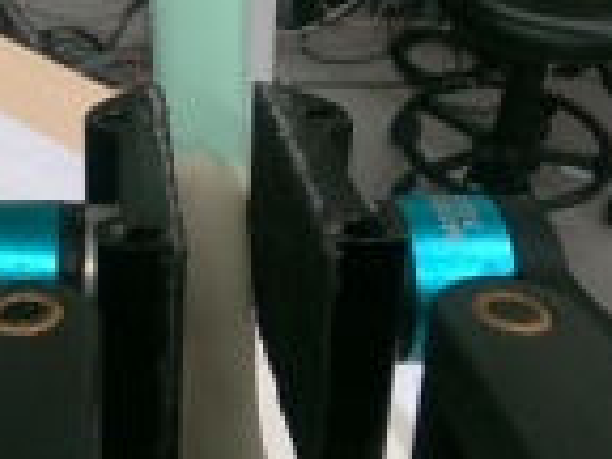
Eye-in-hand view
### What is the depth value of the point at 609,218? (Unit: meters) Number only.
1.617

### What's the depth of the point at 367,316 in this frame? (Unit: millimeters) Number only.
81

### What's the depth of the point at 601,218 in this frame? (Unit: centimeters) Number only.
163.6

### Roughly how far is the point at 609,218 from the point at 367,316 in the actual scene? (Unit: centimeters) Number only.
160.6

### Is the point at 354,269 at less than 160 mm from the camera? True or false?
true

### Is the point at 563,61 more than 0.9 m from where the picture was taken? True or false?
true

